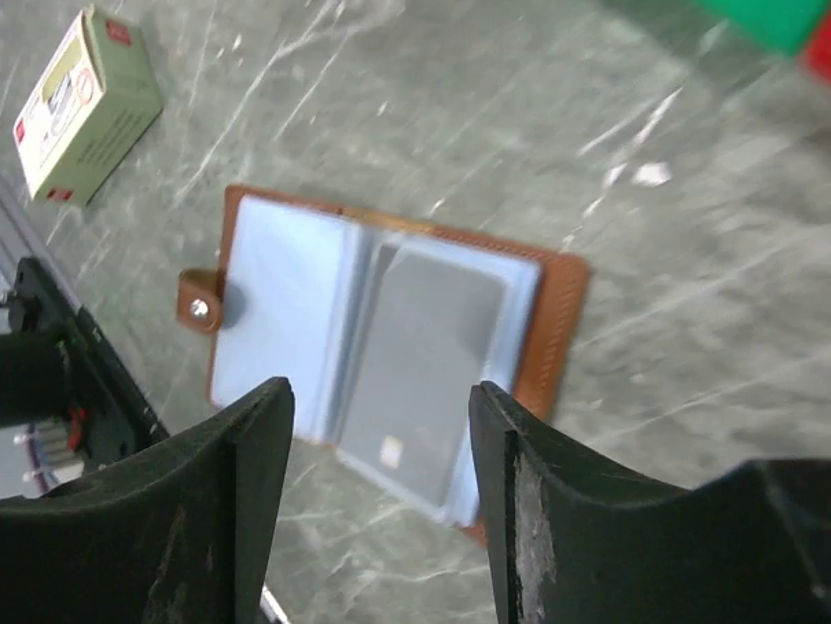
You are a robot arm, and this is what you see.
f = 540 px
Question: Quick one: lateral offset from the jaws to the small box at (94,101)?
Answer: Left by 159 mm.

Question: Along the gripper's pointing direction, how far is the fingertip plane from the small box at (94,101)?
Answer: 186 mm.

